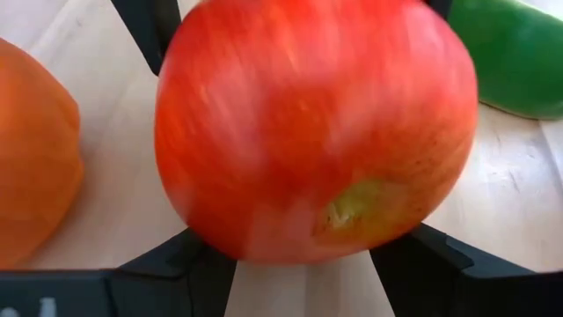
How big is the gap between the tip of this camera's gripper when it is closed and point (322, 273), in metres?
0.03

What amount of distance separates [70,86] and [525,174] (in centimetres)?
25.3

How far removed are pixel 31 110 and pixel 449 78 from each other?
112 mm

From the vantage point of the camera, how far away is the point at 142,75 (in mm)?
153

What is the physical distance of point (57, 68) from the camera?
0.15m

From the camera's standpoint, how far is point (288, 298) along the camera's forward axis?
0.12m

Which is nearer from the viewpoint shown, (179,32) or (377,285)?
(179,32)

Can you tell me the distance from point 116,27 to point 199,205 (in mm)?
158

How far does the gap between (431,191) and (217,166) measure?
0.152 feet

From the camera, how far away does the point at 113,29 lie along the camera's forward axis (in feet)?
0.54

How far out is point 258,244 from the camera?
6.4cm

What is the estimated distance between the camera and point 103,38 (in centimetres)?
16.0

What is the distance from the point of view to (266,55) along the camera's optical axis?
0.169 ft

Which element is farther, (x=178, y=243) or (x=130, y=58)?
(x=130, y=58)

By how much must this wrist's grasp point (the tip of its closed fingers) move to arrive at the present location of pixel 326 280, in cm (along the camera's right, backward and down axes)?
(0.9, -1.3, 3.3)

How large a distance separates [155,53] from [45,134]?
45 millimetres

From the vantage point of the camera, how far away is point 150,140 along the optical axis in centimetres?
13.7

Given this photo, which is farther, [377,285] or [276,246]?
[377,285]

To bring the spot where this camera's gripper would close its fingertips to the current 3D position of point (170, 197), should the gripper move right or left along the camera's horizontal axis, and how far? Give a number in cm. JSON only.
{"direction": "left", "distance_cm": 3.6}

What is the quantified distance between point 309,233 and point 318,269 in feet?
0.22

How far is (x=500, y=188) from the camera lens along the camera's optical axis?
0.16 meters

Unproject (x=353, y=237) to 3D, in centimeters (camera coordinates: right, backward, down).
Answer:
(1.7, -6.6, 1.8)

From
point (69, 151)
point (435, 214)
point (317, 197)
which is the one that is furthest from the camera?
point (435, 214)

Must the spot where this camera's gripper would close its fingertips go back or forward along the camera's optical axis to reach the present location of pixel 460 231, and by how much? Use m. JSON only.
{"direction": "forward", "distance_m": 0.035}

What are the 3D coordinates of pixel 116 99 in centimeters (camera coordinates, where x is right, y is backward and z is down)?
(-8.3, -14.4, -3.1)

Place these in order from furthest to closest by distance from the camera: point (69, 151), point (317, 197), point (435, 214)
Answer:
point (435, 214) > point (69, 151) > point (317, 197)

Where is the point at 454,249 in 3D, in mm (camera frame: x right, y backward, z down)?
(41, -67, 21)
